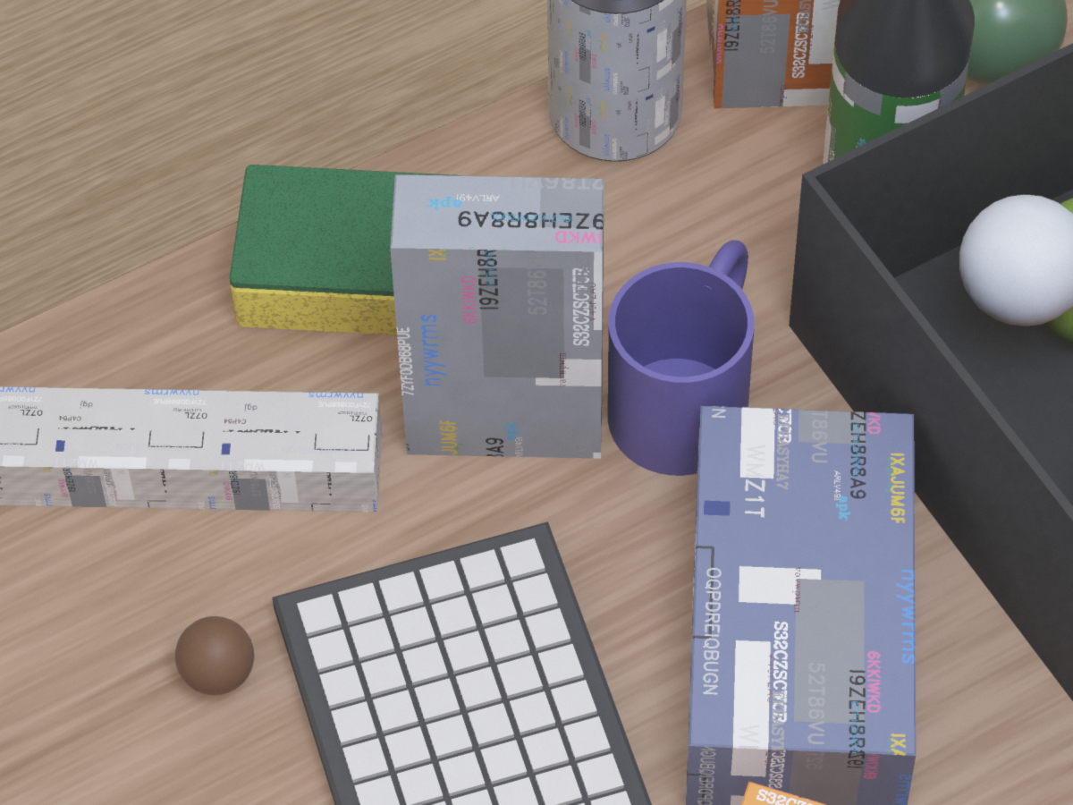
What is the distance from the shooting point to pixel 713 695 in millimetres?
1467

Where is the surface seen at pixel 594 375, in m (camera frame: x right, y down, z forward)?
(0.026, -0.012, 1.544)

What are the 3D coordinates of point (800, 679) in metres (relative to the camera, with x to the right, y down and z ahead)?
(0.112, 0.118, 1.471)

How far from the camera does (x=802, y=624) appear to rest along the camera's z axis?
1.485m

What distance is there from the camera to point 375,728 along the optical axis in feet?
4.963

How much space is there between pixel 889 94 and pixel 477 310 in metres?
0.220

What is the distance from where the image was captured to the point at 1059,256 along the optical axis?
153.3cm

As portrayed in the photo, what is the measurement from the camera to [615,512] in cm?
158.8

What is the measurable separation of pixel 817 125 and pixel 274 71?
1048mm

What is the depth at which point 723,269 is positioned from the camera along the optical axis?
1.577 meters

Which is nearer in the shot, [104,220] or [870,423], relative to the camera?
[870,423]

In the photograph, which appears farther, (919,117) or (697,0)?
(697,0)

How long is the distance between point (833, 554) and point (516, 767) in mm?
166

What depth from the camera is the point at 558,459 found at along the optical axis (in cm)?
160.4

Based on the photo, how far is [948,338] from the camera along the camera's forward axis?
5.362ft

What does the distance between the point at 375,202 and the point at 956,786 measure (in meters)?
0.391

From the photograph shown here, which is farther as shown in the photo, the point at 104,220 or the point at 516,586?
the point at 104,220
